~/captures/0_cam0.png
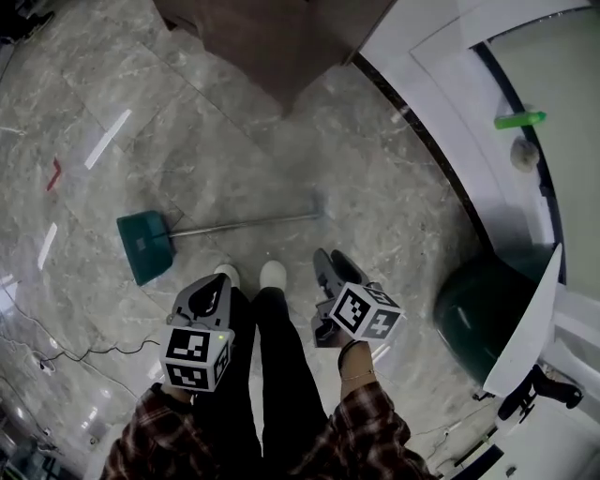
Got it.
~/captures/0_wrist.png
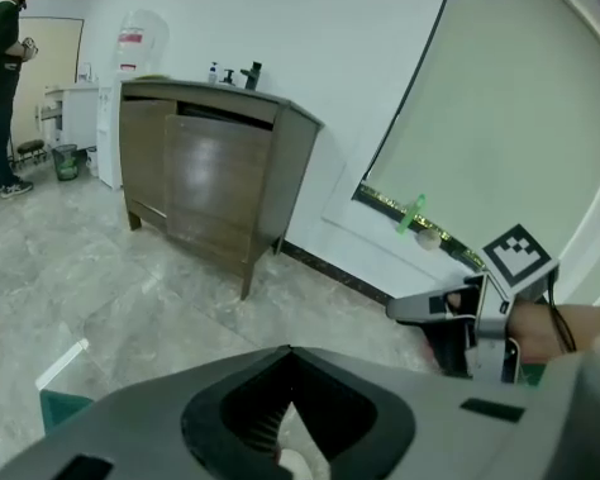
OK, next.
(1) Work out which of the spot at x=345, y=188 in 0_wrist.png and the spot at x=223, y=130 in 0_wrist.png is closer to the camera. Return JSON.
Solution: {"answer": "spot at x=223, y=130 in 0_wrist.png"}
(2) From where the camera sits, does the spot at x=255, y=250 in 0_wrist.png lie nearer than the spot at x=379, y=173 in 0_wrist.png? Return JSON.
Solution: {"answer": true}
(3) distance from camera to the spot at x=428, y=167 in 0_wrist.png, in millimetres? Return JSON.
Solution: {"answer_mm": 914}
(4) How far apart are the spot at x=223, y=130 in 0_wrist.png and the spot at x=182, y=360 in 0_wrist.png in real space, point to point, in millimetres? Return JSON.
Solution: {"answer_mm": 744}
